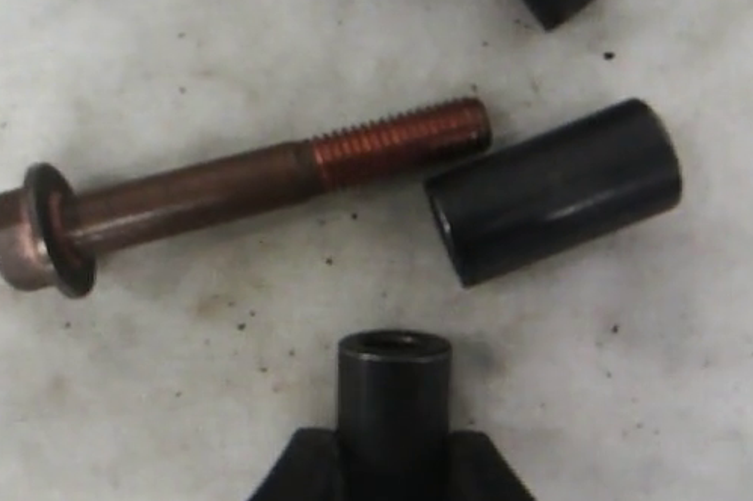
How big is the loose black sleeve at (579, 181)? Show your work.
Physical size ≈ 3.4 cm
Edges: (441, 236), (672, 145)
Size in pixels = √((672 − 441)² + (236 − 145)²) = 248 px
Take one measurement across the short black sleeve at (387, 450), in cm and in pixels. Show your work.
Physical size ≈ 1.6 cm
Edges: (339, 449), (447, 453)
Size in pixels = √((447 − 339)² + (453 − 449)²) = 108 px
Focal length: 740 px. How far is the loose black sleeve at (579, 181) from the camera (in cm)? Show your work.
Distance from the camera = focal length × physical size ÷ size in pixels = 740 × 3.4 ÷ 248 = 10.1 cm
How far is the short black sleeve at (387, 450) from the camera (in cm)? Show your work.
Distance from the camera = focal length × physical size ÷ size in pixels = 740 × 1.6 ÷ 108 = 11.0 cm
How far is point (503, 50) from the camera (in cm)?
11.7
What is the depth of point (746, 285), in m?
0.12
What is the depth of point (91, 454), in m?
0.13
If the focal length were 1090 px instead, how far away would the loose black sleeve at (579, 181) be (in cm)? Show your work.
Distance from the camera = focal length × physical size ÷ size in pixels = 1090 × 3.4 ÷ 248 = 14.9 cm
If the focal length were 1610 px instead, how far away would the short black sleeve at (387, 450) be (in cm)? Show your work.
Distance from the camera = focal length × physical size ÷ size in pixels = 1610 × 1.6 ÷ 108 = 23.9 cm
